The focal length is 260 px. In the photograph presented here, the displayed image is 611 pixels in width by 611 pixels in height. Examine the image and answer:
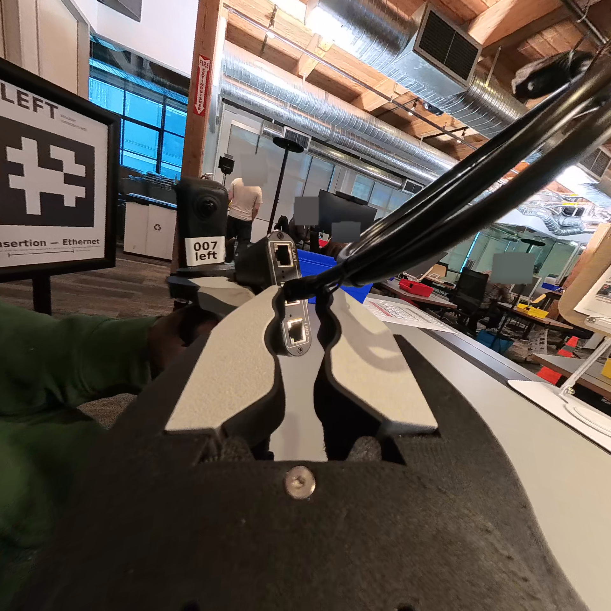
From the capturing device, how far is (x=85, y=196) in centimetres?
49.8

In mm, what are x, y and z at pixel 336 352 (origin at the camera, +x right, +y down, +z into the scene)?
(10, 16, 86)

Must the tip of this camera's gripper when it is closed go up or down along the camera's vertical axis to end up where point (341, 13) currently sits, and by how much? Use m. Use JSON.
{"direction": "up", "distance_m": 2.269}

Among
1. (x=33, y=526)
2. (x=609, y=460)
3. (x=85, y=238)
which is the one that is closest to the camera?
(x=33, y=526)

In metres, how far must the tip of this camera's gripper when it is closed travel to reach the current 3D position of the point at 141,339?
0.21

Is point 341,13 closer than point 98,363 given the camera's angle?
No

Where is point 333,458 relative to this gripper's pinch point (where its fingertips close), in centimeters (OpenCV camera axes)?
(2.5, 14.3, 8.0)

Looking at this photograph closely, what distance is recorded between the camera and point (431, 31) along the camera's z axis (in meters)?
2.10

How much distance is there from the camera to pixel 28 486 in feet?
0.71

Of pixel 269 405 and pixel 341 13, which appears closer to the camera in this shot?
pixel 269 405

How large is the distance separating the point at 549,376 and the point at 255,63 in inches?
217.65

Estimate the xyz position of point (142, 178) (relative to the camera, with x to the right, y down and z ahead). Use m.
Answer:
(-2.653, -2.068, 4.169)

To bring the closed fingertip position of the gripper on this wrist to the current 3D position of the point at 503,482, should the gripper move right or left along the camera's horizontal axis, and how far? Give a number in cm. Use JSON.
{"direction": "right", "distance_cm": 4.2}

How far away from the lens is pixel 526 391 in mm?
485

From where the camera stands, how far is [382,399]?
70 millimetres

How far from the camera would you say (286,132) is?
4.07 meters

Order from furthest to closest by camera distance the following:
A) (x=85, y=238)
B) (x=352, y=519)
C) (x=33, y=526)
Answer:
(x=85, y=238), (x=33, y=526), (x=352, y=519)

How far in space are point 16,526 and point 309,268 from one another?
0.57m

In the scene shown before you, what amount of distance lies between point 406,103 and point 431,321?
525.5 cm

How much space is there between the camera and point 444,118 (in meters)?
4.17

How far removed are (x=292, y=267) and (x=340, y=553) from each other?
0.430ft

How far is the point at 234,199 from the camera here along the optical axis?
9.958ft

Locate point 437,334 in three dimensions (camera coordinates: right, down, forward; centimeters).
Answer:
(36.1, 8.0, 70.0)

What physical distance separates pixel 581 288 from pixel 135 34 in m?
4.86

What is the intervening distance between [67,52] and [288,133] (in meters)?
2.60

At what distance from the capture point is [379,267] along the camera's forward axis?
0.294 ft

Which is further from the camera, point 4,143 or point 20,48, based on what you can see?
point 20,48
